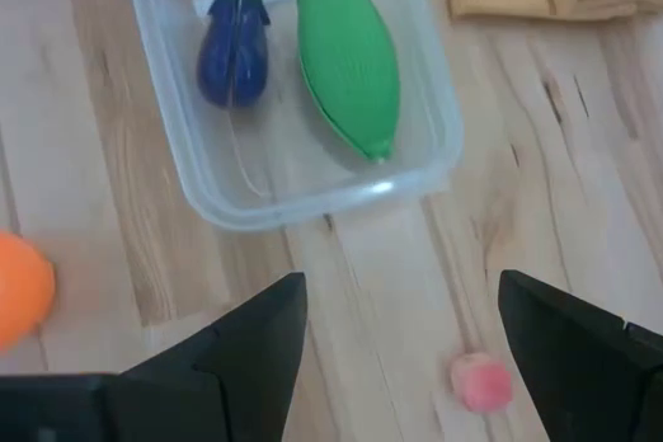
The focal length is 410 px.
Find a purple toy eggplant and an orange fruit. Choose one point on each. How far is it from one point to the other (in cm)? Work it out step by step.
Purple toy eggplant: pixel (231, 67), depth ≈ 18.9 cm
Orange fruit: pixel (5, 281), depth ≈ 16.2 cm
Gap across the image ≈ 12.4 cm
Depth gap = 18.9 - 16.2 = 2.7 cm
Distance = √(gap across the image² + depth gap²) = √(12.4² + 2.7²) = 12.7 cm
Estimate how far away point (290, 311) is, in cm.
8.7
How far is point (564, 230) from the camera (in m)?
0.24
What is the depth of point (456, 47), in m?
0.25
